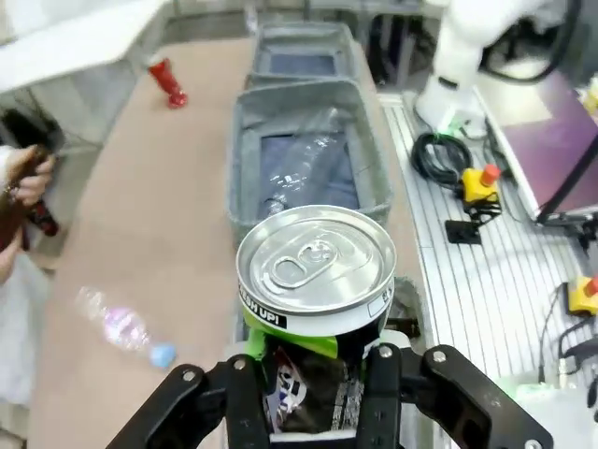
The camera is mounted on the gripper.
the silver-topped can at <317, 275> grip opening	0.053 meters.
